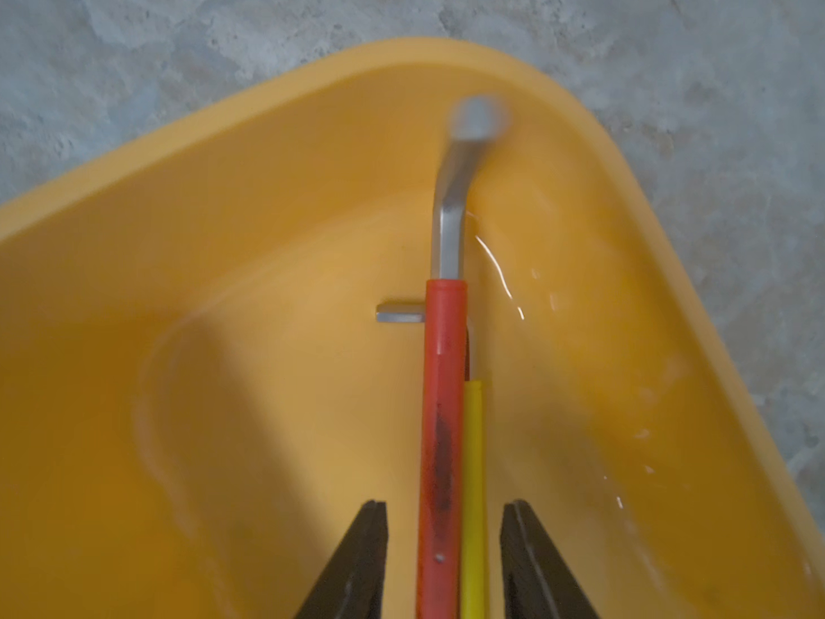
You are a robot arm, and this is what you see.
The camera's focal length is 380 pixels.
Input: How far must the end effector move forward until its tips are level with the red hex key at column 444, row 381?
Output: The red hex key at column 444, row 381 is 1.4 in ahead.
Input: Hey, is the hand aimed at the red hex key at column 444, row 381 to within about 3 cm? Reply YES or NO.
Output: YES
